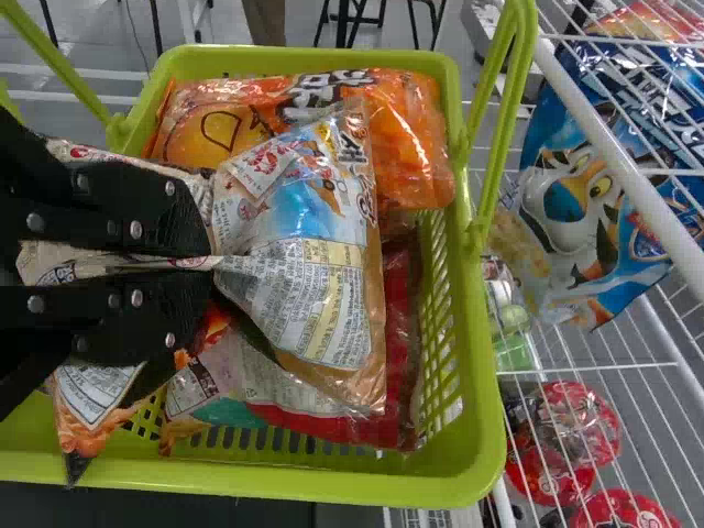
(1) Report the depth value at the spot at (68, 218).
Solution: That's 0.12 metres.
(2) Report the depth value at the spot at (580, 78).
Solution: That's 0.45 metres.
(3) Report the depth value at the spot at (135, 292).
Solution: That's 0.13 metres.
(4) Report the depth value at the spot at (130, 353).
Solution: That's 0.13 metres.
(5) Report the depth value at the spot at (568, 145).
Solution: That's 0.46 metres.
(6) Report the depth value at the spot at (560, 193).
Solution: That's 0.46 metres.
